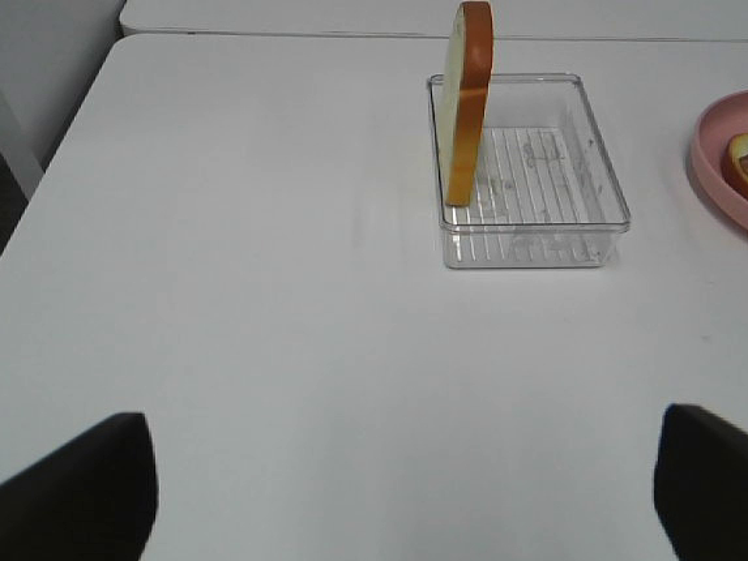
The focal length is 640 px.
Operator: how far the brown crust located at 478,42 from gripper fingers
Tell me briefly.
Robot: 378 mm.
